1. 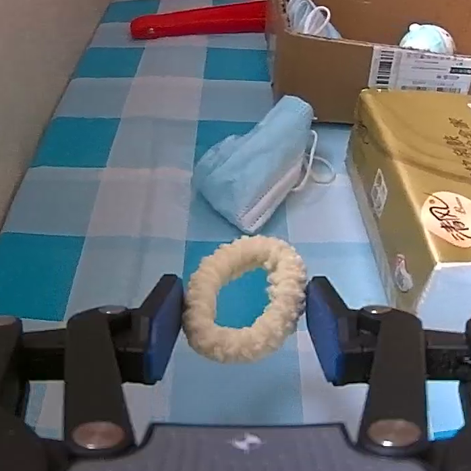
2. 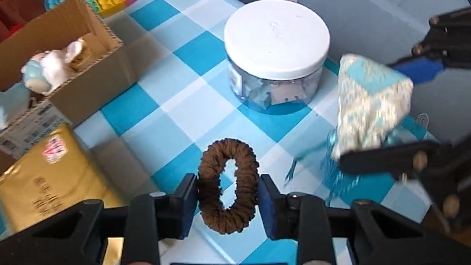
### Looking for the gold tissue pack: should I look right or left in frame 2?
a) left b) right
a

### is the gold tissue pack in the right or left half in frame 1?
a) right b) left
a

